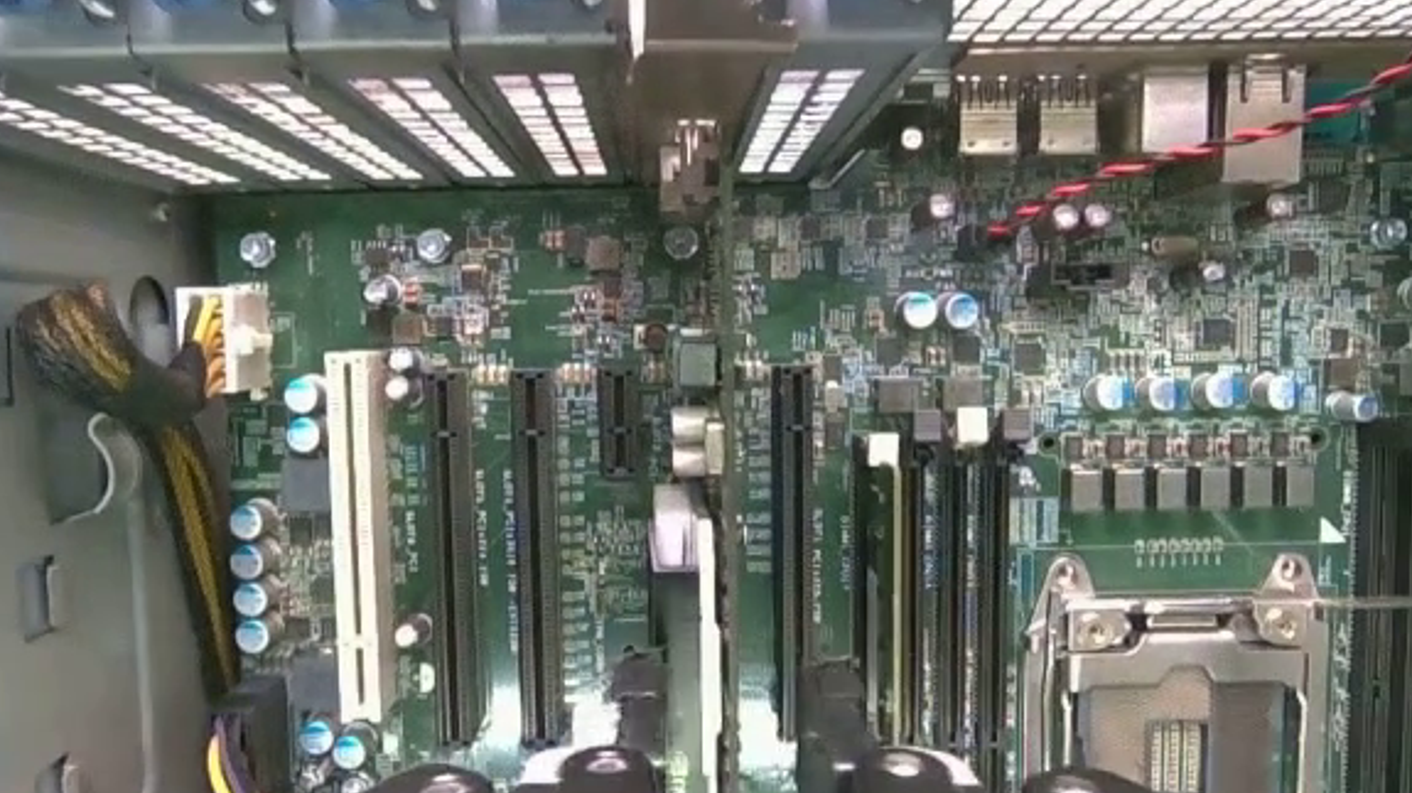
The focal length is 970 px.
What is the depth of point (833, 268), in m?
0.229
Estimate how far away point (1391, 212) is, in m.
0.229
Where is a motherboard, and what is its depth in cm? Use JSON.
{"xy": [1101, 477], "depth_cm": 22.7}
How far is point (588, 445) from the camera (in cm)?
23.1
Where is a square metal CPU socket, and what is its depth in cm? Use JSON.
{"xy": [1192, 698], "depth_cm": 23.4}
